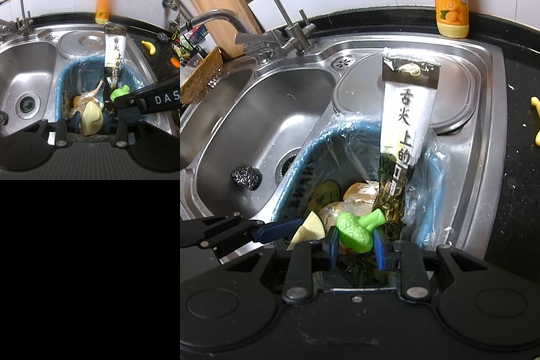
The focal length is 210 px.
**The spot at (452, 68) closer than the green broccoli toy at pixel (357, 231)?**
No

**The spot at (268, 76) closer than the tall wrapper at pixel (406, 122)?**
No

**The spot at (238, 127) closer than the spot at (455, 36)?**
No

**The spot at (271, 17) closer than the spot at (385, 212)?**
No

